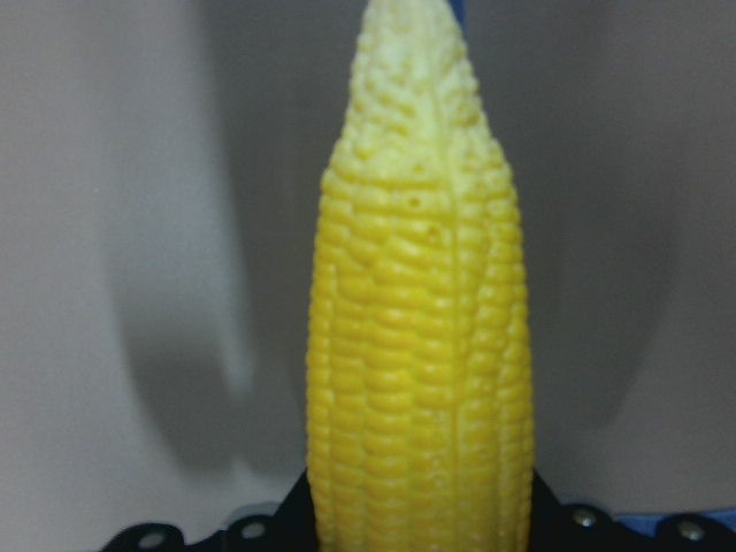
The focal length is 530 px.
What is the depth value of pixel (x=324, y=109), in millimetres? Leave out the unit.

130

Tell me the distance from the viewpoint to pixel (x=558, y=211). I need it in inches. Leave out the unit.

5.4

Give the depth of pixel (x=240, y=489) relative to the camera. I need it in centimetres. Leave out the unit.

15.5

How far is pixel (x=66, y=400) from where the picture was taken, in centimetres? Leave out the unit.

14.6

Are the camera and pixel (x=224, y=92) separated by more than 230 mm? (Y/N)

N

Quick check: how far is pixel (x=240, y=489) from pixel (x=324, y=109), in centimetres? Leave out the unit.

10.9

